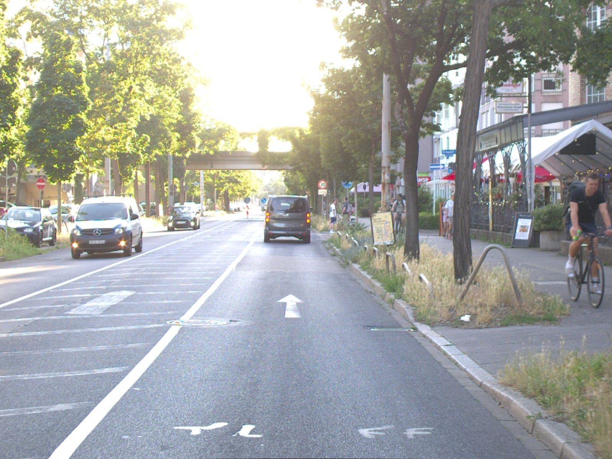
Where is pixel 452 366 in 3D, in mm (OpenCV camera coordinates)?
(1437, 1336, 12868)

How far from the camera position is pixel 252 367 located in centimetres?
1242

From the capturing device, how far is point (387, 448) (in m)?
8.43

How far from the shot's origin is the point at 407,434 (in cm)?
885

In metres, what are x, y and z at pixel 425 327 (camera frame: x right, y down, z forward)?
(1.57, 1.28, 17.30)

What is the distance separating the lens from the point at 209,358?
13.3m

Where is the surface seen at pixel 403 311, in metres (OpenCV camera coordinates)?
(1.48, 1.24, 20.00)

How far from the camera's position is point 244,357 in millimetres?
13357

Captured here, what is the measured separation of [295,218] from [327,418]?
137ft

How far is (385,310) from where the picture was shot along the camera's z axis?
20.0m

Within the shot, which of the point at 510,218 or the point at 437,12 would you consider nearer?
the point at 437,12

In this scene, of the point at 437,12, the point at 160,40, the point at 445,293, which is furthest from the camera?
the point at 160,40

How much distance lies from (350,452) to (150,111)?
67.7 meters

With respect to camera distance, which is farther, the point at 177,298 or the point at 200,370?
the point at 177,298

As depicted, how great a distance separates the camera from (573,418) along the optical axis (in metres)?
8.94

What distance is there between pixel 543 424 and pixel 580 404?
14.0 inches

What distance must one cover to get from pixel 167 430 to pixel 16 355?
184 inches

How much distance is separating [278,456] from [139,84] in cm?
6336

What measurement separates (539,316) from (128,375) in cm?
713

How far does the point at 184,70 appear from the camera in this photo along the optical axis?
7051cm

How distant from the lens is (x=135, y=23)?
68.7 metres

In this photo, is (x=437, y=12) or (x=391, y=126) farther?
(x=391, y=126)

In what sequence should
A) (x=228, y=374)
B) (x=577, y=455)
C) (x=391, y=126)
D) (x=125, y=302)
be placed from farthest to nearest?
(x=391, y=126), (x=125, y=302), (x=228, y=374), (x=577, y=455)
